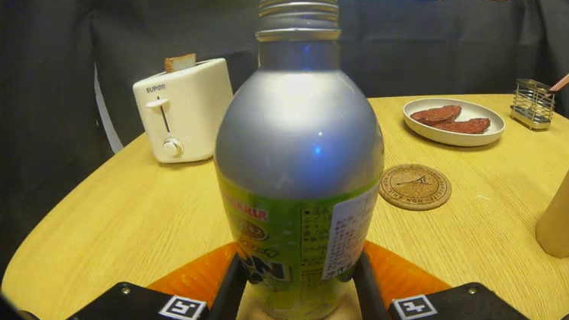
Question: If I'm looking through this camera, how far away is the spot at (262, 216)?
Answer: That's 80 mm.

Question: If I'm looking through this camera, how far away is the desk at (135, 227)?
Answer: That's 230 mm.

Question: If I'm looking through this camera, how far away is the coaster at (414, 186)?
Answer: That's 232 mm.

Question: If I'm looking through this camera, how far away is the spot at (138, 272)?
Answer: That's 174 mm.

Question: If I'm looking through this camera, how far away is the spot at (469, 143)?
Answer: That's 281 mm.

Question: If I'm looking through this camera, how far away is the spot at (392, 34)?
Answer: That's 551 mm.

